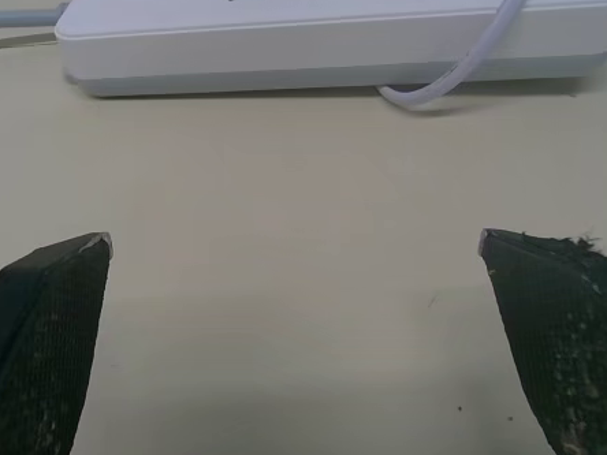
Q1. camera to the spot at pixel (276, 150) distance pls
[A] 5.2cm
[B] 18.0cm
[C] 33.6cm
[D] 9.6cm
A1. B

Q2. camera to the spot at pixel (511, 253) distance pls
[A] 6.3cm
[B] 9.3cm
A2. B

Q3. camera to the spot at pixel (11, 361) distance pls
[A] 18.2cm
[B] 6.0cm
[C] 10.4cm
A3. B

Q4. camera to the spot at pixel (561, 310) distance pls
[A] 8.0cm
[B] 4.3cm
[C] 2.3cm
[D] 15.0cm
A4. A

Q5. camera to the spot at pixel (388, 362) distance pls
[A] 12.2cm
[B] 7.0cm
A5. A

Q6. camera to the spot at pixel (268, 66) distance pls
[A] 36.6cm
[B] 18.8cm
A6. B

